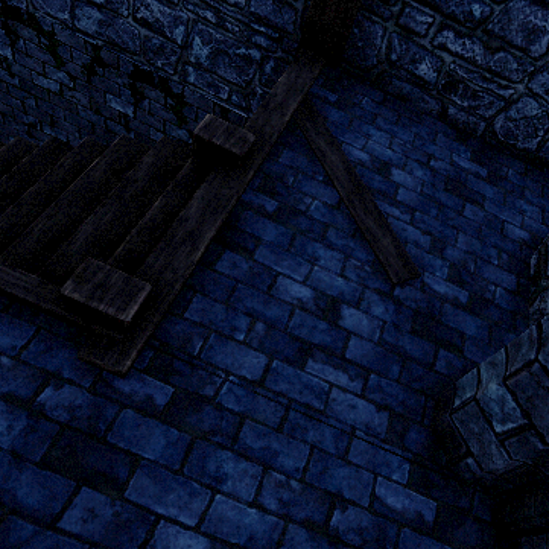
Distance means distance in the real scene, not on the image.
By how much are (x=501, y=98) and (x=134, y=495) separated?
4.18 metres

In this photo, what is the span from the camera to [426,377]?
114 inches

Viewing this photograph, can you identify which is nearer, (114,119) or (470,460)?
(470,460)

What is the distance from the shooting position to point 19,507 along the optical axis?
2.12m

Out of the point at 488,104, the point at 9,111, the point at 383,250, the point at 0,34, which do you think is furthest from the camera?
the point at 9,111

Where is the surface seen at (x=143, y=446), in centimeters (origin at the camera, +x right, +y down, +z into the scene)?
(-60, 81, 235)

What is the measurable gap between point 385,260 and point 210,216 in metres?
1.21

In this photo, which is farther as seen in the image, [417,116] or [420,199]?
[417,116]

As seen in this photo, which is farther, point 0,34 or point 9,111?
point 9,111

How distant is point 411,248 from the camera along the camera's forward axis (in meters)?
3.48

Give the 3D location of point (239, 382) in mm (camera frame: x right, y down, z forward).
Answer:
(-171, 579, 2627)

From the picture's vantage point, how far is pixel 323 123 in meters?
4.00

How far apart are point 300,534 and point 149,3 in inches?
190

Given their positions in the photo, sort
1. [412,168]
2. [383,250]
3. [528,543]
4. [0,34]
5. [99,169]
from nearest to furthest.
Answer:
[528,543] < [383,250] < [99,169] < [412,168] < [0,34]

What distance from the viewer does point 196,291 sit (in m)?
2.89

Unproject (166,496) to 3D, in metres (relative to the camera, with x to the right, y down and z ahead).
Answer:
(-0.47, 1.01, 2.25)

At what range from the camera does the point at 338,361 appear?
2.83 meters

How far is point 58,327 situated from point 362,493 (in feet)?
5.77

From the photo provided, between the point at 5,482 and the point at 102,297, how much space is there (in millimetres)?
886

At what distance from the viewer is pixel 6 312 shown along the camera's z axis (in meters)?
2.58

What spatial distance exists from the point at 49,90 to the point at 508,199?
5438mm

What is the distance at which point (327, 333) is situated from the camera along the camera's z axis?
9.57 ft

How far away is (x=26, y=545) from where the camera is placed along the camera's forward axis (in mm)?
2054
